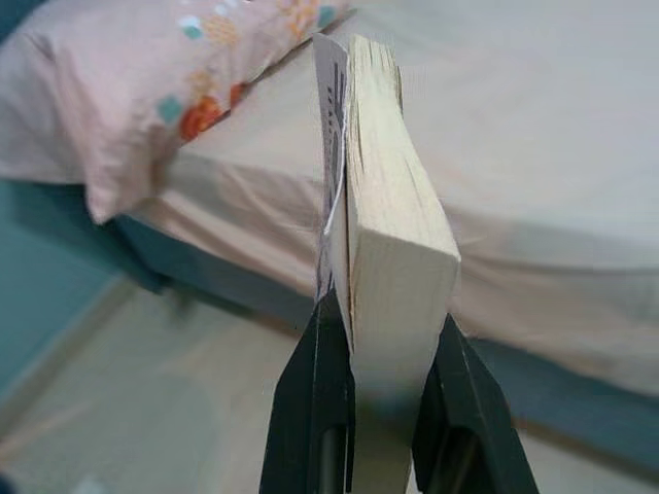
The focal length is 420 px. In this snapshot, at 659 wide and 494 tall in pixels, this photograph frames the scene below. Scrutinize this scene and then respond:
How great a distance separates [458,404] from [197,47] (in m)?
0.586

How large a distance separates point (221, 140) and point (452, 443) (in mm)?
542

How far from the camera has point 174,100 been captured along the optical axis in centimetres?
51.0

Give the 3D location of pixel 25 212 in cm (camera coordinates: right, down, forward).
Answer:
(-59.3, -6.0, 80.0)

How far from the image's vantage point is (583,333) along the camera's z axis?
39.4 centimetres

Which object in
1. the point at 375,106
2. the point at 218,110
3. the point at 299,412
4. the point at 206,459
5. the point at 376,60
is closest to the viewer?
the point at 299,412

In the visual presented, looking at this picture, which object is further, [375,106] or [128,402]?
[128,402]

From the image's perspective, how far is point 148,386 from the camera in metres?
0.864

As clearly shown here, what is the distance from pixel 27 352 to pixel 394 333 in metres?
1.037

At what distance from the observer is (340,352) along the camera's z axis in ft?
0.237

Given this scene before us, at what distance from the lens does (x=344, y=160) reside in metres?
0.090

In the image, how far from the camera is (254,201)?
0.521 meters

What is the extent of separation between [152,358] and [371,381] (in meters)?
0.953

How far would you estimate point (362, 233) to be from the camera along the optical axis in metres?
0.062

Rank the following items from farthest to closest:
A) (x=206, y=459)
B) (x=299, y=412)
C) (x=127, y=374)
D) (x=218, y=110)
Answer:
(x=127, y=374), (x=206, y=459), (x=218, y=110), (x=299, y=412)

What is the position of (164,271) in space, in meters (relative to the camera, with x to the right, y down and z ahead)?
(-0.352, 0.059, 0.873)

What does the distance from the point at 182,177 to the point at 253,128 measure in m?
0.118

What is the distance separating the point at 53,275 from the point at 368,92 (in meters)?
0.959

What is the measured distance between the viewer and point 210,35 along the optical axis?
1.824 ft

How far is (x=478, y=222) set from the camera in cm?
39.5

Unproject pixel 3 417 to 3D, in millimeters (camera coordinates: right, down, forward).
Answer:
(-663, 351, 839)

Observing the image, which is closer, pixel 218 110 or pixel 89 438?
pixel 218 110

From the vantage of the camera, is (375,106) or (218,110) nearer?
(375,106)
